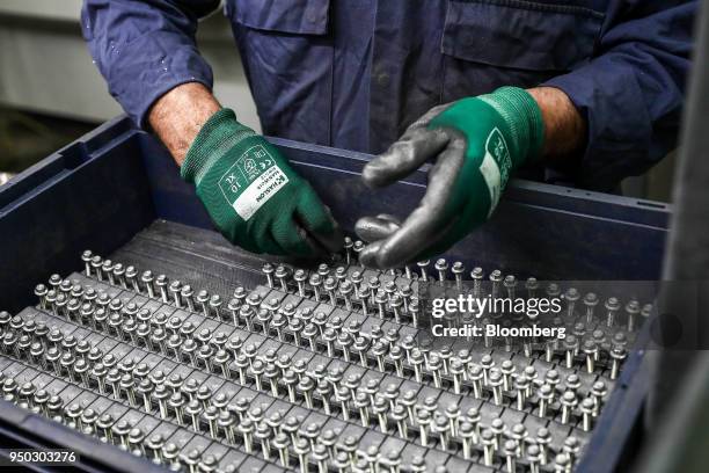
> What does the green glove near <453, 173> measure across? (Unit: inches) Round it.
4 inches
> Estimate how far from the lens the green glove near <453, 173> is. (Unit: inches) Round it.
40 inches
